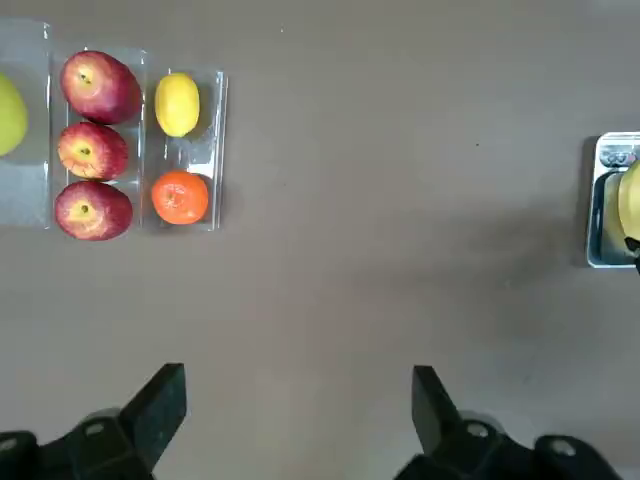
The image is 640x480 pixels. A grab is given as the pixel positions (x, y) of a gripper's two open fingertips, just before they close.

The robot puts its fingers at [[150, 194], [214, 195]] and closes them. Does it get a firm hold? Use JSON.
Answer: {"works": false, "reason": "blocked"}

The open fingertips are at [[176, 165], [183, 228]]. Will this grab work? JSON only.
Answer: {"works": true}

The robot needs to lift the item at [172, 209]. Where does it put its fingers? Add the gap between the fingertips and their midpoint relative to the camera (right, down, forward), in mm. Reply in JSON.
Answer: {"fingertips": [[178, 165], [186, 228]], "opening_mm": 90, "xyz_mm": [-197, -68, 548]}

